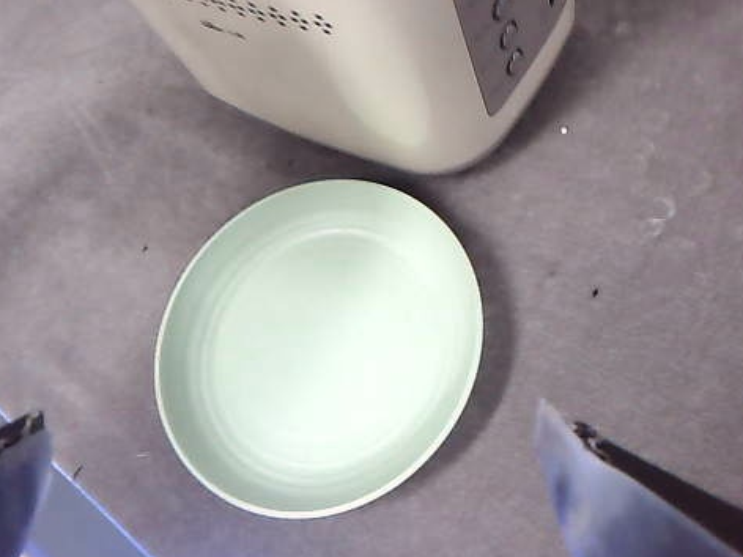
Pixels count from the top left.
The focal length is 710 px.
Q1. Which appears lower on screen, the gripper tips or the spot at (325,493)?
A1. In the image, the spot at (325,493) appears lower than the gripper tips.

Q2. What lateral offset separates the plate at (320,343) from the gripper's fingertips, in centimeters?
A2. It's 1.2 centimeters right.

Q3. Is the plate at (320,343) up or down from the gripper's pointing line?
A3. Move down.

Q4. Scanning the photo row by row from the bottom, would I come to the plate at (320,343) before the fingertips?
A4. No.

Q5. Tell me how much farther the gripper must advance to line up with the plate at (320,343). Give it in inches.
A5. It's 10.3 inches.

